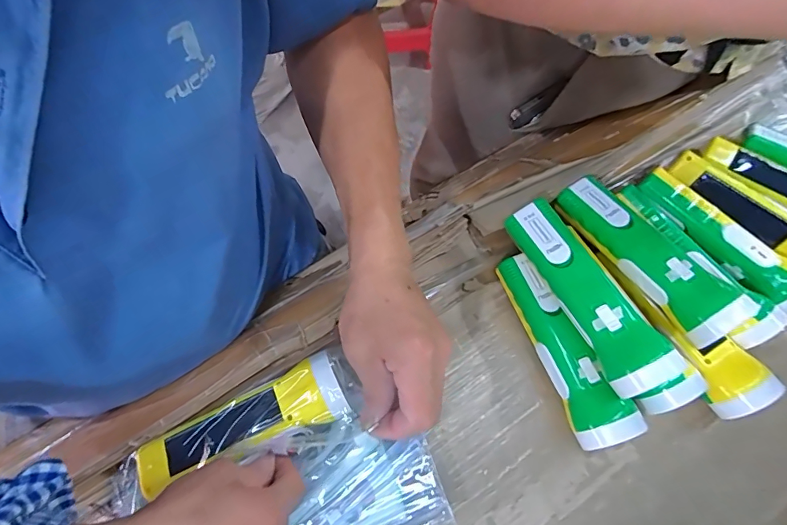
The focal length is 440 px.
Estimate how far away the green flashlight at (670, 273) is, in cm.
37.5
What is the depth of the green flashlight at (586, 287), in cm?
35.8
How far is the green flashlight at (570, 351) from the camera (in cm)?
37.7
